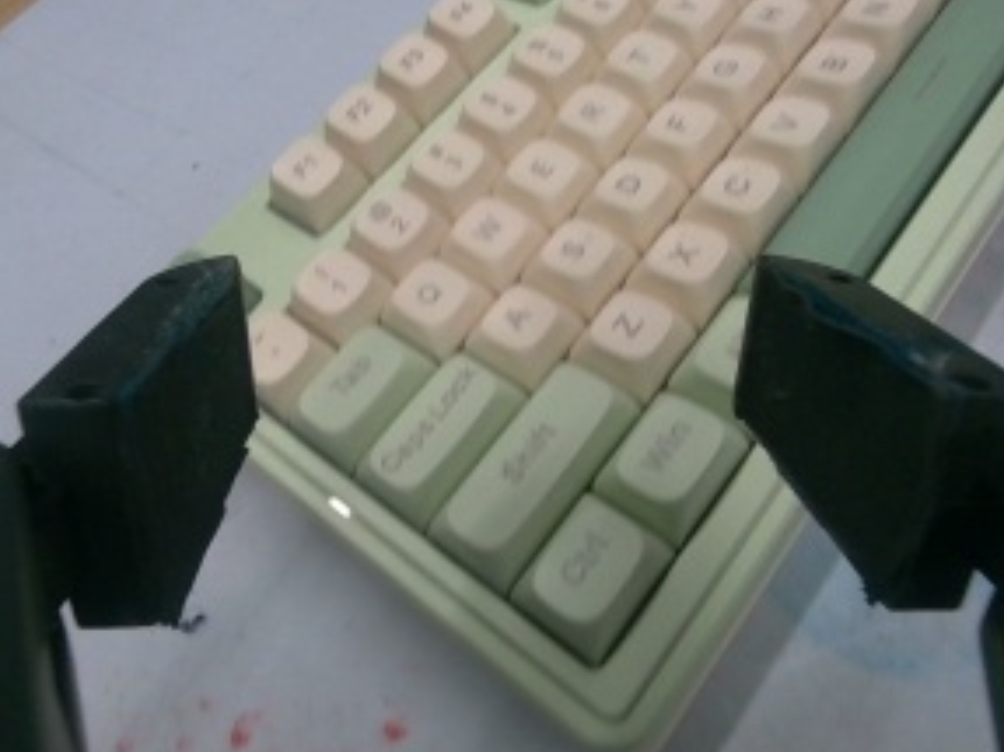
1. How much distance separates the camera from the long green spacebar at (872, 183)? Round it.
14 centimetres
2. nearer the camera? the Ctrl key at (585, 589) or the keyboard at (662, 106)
The Ctrl key
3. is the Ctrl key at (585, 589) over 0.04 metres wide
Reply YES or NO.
NO
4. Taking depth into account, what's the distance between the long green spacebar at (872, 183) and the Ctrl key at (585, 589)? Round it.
9 centimetres
